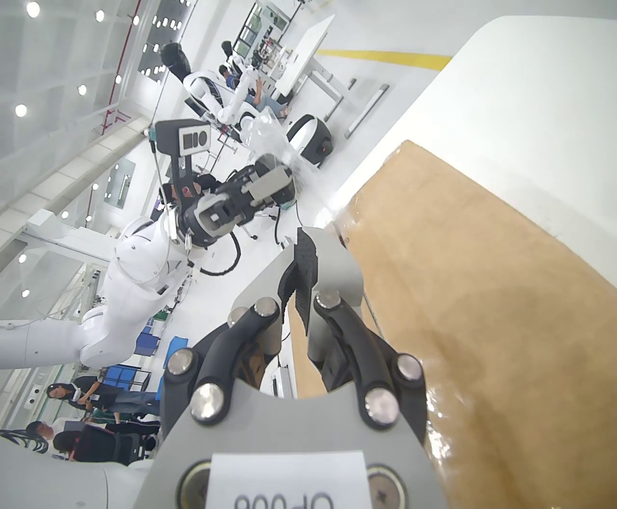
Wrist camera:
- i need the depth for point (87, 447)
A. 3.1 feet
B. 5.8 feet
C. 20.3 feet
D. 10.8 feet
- B
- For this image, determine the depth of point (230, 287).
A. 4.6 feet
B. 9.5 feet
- B
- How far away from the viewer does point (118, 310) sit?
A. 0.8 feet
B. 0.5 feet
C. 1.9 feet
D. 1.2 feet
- D
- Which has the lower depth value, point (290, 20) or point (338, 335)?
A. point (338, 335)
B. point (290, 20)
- A
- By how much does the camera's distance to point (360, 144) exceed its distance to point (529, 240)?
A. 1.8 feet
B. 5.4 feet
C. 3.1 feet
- B
